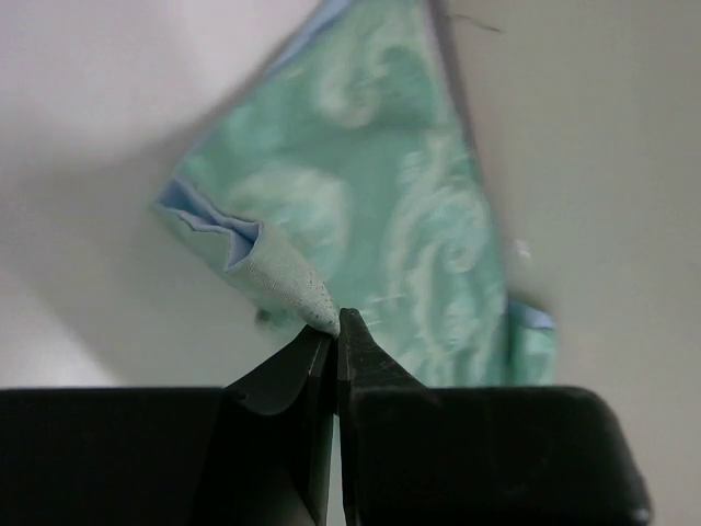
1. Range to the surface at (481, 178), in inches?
Approx. 18.7 inches
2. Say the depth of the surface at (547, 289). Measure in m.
Approx. 0.516 meters
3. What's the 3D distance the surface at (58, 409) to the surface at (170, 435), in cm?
Approx. 0.9 centimeters
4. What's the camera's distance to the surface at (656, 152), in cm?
Approx. 37.4 centimeters
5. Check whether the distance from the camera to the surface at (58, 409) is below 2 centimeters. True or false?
False
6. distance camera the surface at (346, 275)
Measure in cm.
Approx. 30.6 centimeters
